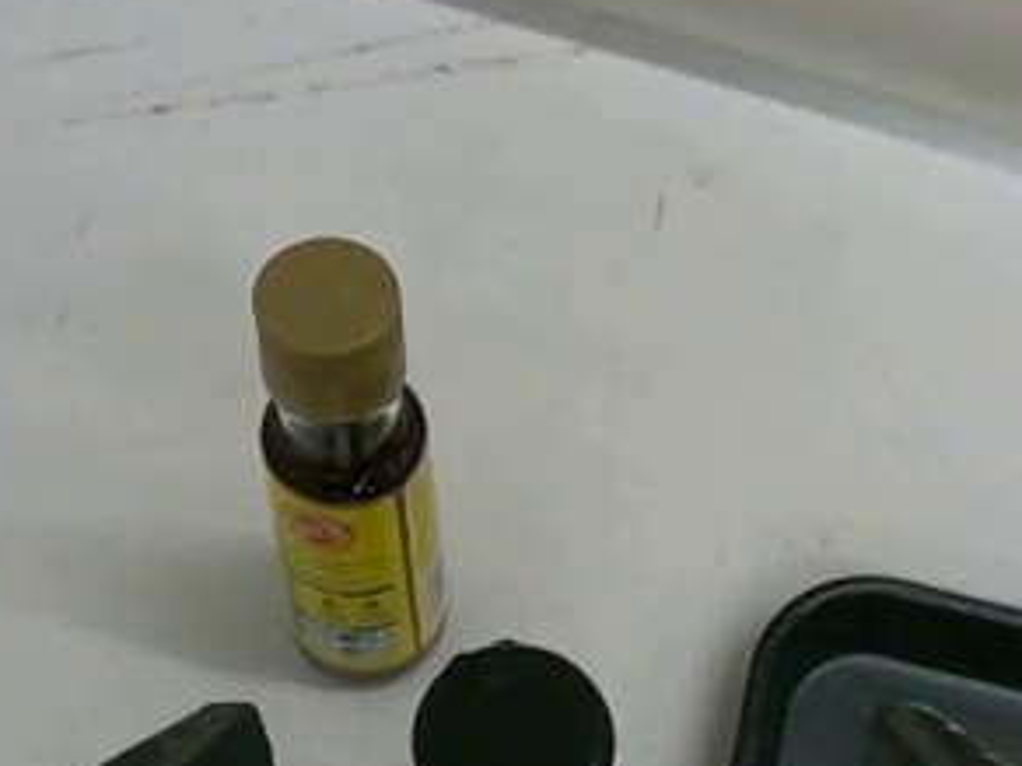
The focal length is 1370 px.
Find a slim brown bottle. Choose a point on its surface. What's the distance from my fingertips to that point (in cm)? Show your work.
Where the fingertips would meet: pixel (559, 737), depth ≈ 14.9 cm
Slim brown bottle: pixel (344, 424), depth ≈ 27.7 cm
Ahead = object depth - fingertip depth = 27.7 - 14.9 = 12.8 cm
Right of the fingertips ≈ -4.8 cm
Down from the fingertips ≈ -4.9 cm
Straight-line distance = √(ahead² + right² + down²) = √(12.8² + (-4.8)² + (-4.9)²) = 14.5 cm
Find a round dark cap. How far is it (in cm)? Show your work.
Pixel: (509, 725)
Edge pixels: (414, 720), (609, 763)
Size in pixels = √((609 - 414)² + (763 - 720)²) = 200 px
Real size ≈ 4.0 cm
Depth = focal length × real size / size in pixels = 1370 × 4.0 / 200 = 27.4 cm
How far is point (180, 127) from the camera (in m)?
0.465
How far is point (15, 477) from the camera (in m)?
0.402
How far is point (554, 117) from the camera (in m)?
0.483
